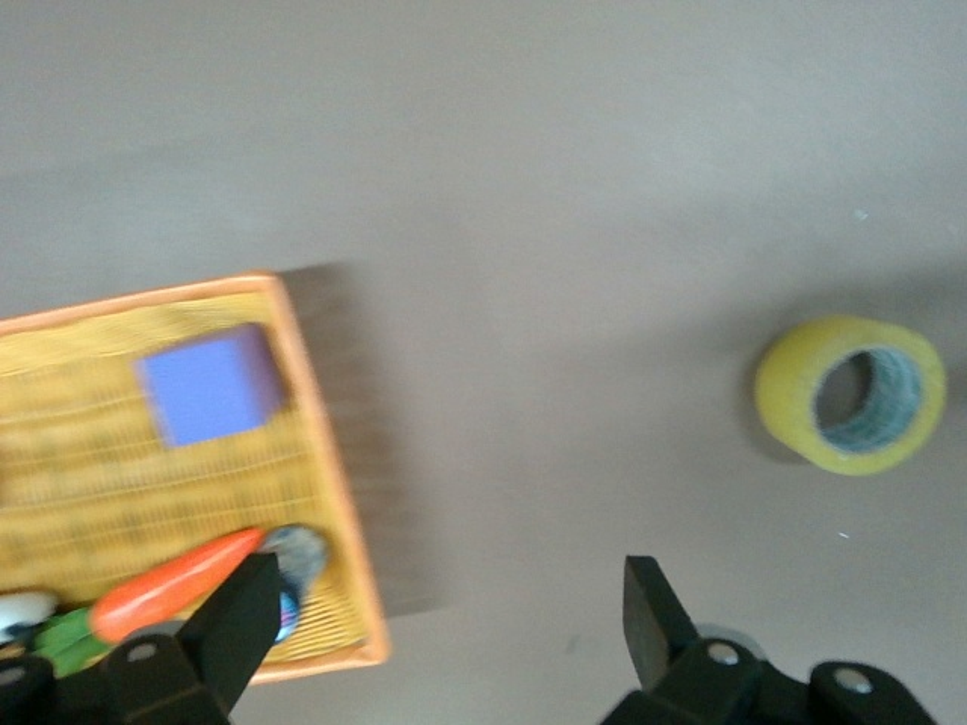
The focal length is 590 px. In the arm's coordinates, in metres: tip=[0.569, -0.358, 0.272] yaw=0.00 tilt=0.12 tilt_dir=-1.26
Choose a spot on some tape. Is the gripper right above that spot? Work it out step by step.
Tape: at (898, 416)
Spot straight below the gripper: (461, 379)
Offset right in the picture ≈ 0.311 m
Offset up in the picture ≈ -0.026 m
Picture right, in the arm's axes = (cos(yaw), sin(yaw)) = (cos(0.00), sin(0.00)) = (1.000, 0.000)
Picture up, in the arm's axes = (-sin(yaw), cos(yaw)) = (0.000, 1.000)
Move = offset right · picture right + offset up · picture up = 0.311 · (1.000, 0.000) + (-0.026) · (0.000, 1.000) = (0.311, -0.026) m
Goal = tip + move = (0.569, -0.358) + (0.311, -0.026) = (0.880, -0.384) m
Distance to move = √(0.311² + (-0.026)²) = 0.312 m
Lined up (within 0.02 m)? 0.312 ≥ 0.02, so no
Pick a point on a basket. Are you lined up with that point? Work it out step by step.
Basket: at (101, 502)
Spot straight below the gripper: (461, 379)
Offset right in the picture ≈ -0.278 m
Offset up in the picture ≈ -0.090 m
Picture right, in the arm's axes = (cos(yaw), sin(yaw)) = (cos(0.00), sin(0.00)) = (1.000, 0.000)
Picture up, in the arm's axes = (-sin(yaw), cos(yaw)) = (0.000, 1.000)
Move = offset right · picture right + offset up · picture up = -0.278 · (1.000, 0.000) + (-0.090) · (0.000, 1.000) = (-0.278, -0.090) m
Goal = tip + move = (0.569, -0.358) + (-0.278, -0.090) = (0.291, -0.448) m
Distance to move = √((-0.278)² + (-0.090)²) = 0.292 m
Lined up (within 0.02 m)? 0.292 ≥ 0.02, so no
